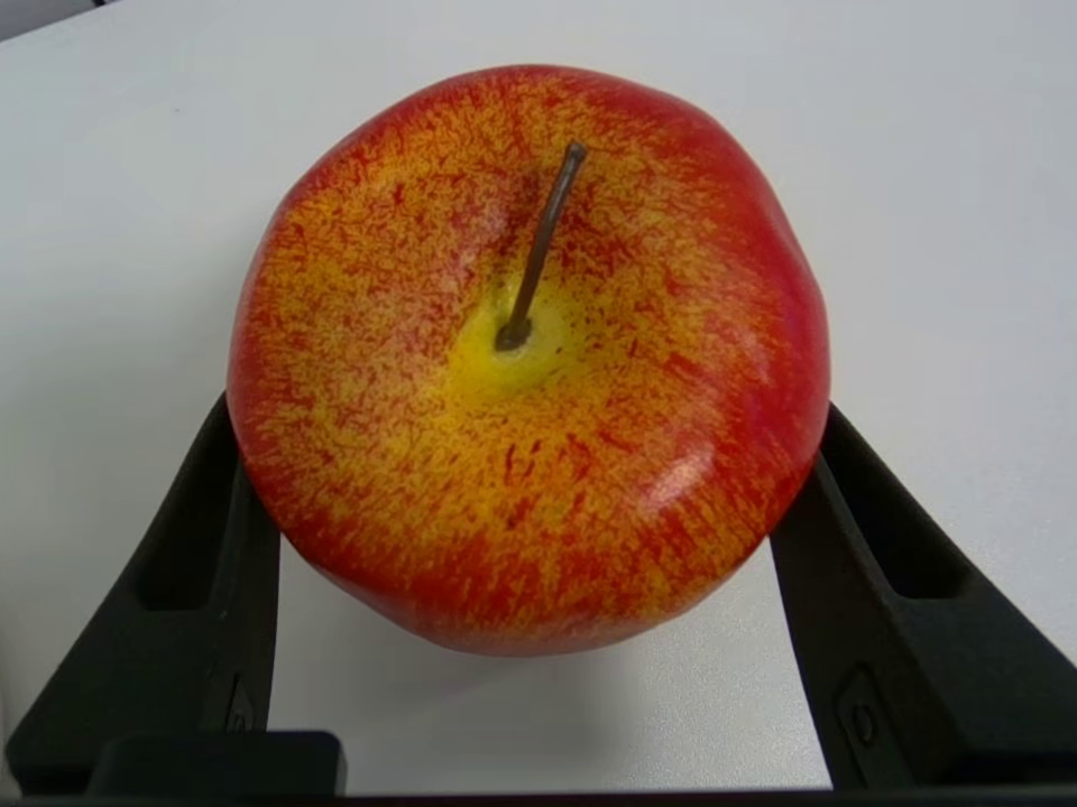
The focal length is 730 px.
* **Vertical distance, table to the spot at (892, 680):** 7.8 centimetres
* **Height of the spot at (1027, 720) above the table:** 8.7 centimetres
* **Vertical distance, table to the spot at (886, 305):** 0.0 centimetres
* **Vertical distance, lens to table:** 15.7 centimetres
